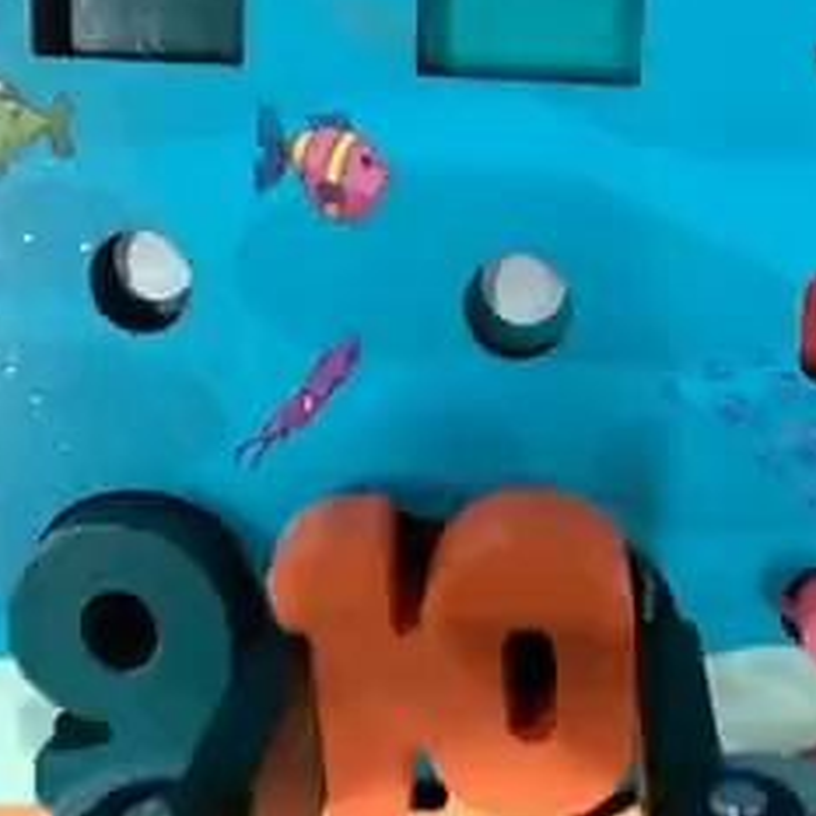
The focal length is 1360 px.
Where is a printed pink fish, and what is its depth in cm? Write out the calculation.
Location: (341, 169)
Edges: (258, 157), (387, 174)
Apparent span = sqrt((387 - 258)^2 + (174 - 157)^2) = 130 px
Actual span: about 1.5 cm
Distance from the camera = focal length * actual span / apparent span = 1360 * 1.5 / 130 = 15.7 cm
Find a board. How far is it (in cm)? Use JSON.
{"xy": [772, 201], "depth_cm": 15.2}
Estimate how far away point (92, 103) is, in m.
0.16
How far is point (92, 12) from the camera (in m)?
0.16
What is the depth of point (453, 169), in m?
0.15
